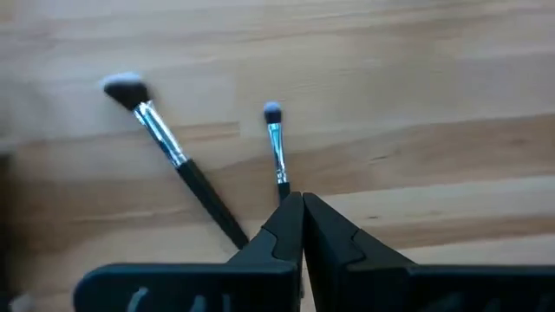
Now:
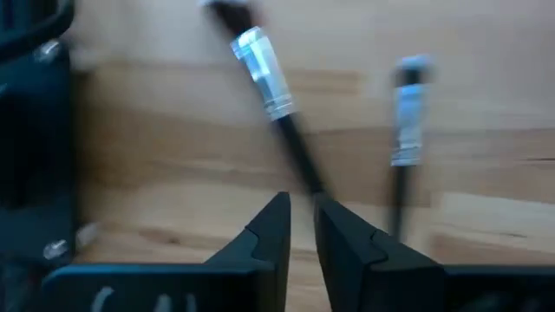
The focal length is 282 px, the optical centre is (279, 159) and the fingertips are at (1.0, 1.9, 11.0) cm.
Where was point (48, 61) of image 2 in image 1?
out of view
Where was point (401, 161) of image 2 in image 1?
[283, 179]
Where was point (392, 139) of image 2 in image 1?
[274, 163]
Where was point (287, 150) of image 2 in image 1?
[195, 188]
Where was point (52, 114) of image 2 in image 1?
out of view
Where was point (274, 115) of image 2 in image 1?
[179, 162]
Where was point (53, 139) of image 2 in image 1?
out of view
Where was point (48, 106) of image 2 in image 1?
out of view
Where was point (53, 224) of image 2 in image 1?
out of view
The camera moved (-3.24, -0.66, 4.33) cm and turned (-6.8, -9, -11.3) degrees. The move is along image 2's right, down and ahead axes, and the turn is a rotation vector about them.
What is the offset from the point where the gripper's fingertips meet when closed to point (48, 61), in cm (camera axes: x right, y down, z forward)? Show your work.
Same point in image 1: out of view, so can't triangulate
Depth ~ 14.3 cm
Right of the camera ~ -11.9 cm
Down from the camera ~ -5.0 cm
Offset = (right, down, depth) - fingertips = (-11.9, -5.0, 14.3) - (1.0, 1.9, 11.0) = (-12.9, -6.9, 3.3) cm
Between the fingers? no
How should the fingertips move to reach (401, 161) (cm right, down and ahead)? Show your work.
Same point in image 1: (283, 179)
Lens distortion: small
With the camera's turn undone = (283, 179) rotated by (6.8, 9, 11.3) degrees = (327, 150)
Disparity in x = 327 - 401 = -74 px
Pixels from centre = 327 - 279 = 48 px
Depth = (focal length * move right - pixels from centre * move ahead) / disparity = (282 * (-3.24) - 48 * 4.33) / (-74) = (-913.68 - 207.84) / (-74) = -1121.52 / (-74) = 15.2 cm
Right of the camera = (x - centre x) * depth / focal length = (401 - 279) * 15.2 / 282 = 6.6 cm
Down from the camera = (y - centre y) * depth / focal length = (161 - 159) * 15.2 / 282 = 0.1 cm
Offset = (right, down, depth) - fingertips = (6.6, 0.1, 15.2) - (1.0, 1.9, 11.0) = (5.6, -1.8, 4.2) cm
Between the fingers? no
